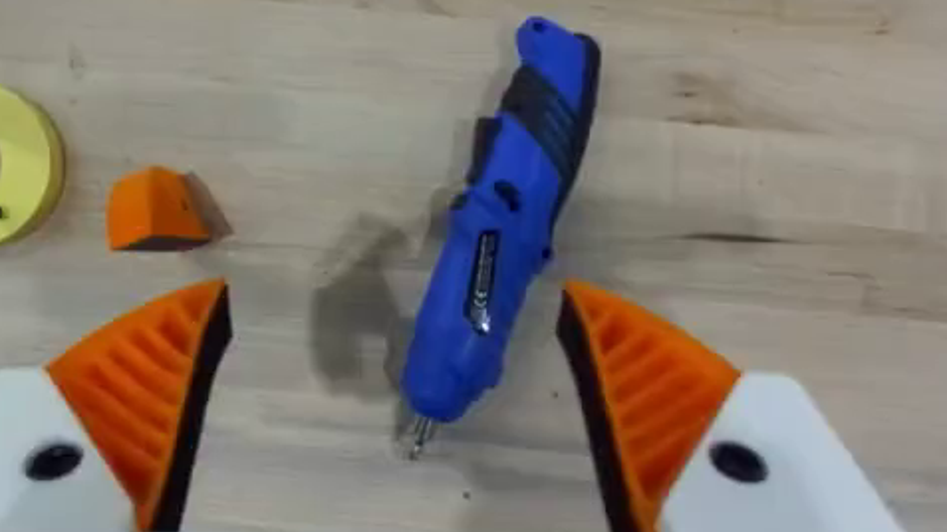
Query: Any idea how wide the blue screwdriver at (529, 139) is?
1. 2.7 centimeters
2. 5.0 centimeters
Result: 2
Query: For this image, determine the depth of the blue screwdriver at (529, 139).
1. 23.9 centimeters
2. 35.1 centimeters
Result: 2
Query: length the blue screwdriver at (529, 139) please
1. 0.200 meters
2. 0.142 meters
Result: 1
